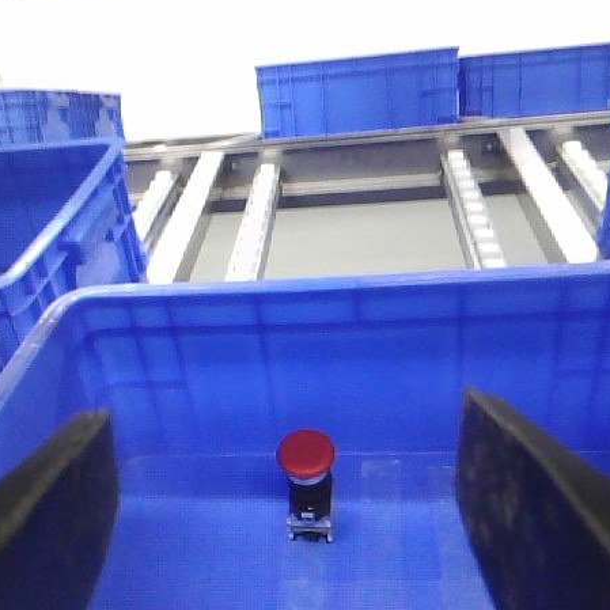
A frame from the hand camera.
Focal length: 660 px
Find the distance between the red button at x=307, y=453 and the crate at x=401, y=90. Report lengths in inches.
39.2 in
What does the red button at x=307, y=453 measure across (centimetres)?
3.7 cm
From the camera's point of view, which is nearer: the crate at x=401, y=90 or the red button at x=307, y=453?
the red button
